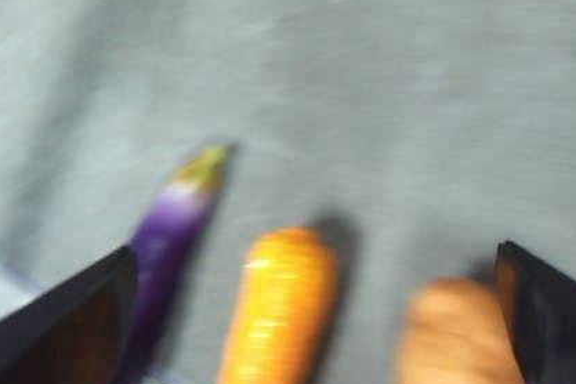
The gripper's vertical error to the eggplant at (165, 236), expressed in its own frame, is 14.9 cm down.
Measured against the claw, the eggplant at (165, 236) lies left.
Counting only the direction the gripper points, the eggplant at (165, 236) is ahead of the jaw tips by 24.6 cm.
